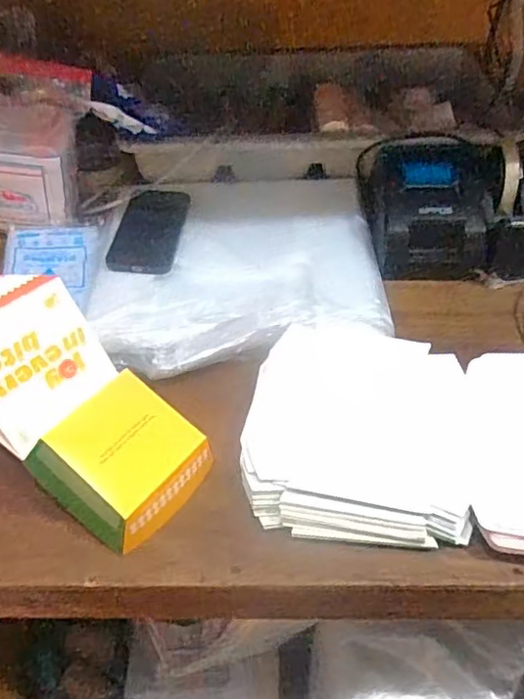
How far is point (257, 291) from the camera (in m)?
0.647
